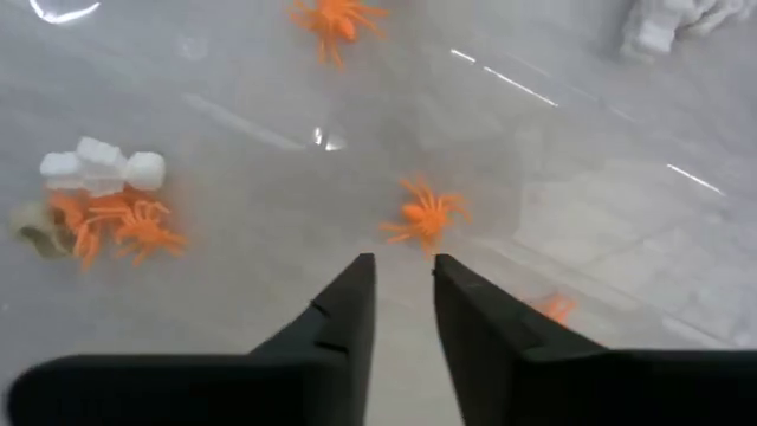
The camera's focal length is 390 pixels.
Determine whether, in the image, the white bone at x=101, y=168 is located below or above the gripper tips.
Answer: above
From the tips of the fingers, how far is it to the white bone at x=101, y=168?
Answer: about 11.0 cm
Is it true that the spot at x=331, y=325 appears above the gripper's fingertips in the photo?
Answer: no
